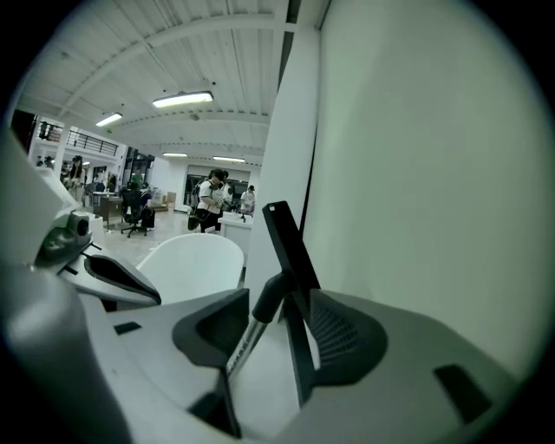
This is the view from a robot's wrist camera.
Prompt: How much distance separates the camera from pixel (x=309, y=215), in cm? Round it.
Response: About 49 centimeters.

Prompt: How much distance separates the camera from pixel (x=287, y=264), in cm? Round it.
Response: About 19 centimeters.

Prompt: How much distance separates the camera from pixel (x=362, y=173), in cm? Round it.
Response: About 19 centimeters.

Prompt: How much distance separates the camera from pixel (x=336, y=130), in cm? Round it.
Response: About 30 centimeters.

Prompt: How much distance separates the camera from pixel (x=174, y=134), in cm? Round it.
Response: About 308 centimeters.

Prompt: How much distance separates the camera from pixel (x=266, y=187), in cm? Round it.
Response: About 53 centimeters.

